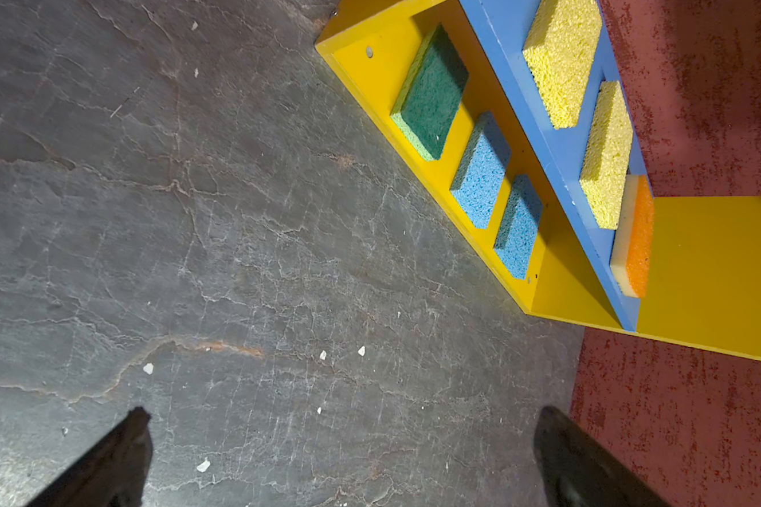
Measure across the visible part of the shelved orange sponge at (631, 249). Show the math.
True size ≈ 13.0 cm
Opposite edges: (627, 295), (638, 175)
Apparent size = sqrt((638 - 627)^2 + (295 - 175)^2) = 121 px
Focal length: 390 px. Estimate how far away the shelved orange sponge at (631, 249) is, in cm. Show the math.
Depth = focal length * true size / apparent size = 390 * 13.0 / 121 = 41.9 cm
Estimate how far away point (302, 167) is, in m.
0.323
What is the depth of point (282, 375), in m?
0.310
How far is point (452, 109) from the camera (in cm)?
41.6
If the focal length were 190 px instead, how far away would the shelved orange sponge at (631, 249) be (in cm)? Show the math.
Depth = focal length * true size / apparent size = 190 * 13.0 / 121 = 20.4 cm
